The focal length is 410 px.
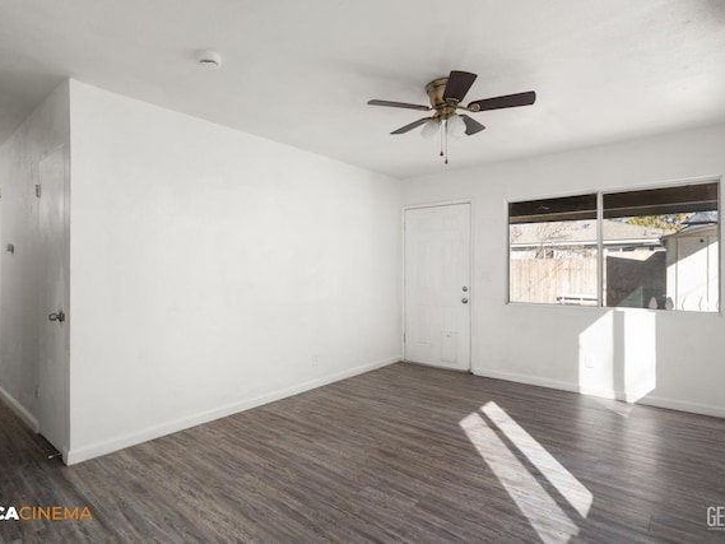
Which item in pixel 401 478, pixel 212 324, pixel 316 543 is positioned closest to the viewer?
pixel 316 543

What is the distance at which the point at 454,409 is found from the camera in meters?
3.93

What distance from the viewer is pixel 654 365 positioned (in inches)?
161

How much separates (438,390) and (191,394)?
2.53 metres

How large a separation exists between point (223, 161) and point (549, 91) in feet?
8.93

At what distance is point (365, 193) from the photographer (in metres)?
5.39

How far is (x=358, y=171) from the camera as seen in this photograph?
5282 mm

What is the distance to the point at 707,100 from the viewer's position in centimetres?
327

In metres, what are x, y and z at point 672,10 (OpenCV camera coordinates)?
(1.57, -1.32, 2.15)

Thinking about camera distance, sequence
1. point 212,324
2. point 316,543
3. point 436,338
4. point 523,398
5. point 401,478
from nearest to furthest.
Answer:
1. point 316,543
2. point 401,478
3. point 212,324
4. point 523,398
5. point 436,338

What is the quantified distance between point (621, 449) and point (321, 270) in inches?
125

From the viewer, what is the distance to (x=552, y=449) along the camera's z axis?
122 inches

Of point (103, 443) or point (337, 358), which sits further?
point (337, 358)

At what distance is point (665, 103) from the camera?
3335 millimetres

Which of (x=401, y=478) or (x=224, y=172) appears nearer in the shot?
(x=401, y=478)

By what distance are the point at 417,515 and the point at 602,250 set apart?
350 centimetres

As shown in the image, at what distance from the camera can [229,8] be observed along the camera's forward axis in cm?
207

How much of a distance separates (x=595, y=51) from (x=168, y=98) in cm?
293

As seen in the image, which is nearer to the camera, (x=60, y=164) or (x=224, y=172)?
(x=60, y=164)

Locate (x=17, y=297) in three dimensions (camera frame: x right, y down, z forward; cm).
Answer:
(-312, 23, 364)

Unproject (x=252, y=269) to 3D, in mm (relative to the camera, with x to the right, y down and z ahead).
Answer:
(-1065, -25, 3974)

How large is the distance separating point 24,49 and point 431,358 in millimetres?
5058

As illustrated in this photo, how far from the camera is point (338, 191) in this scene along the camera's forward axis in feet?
16.3
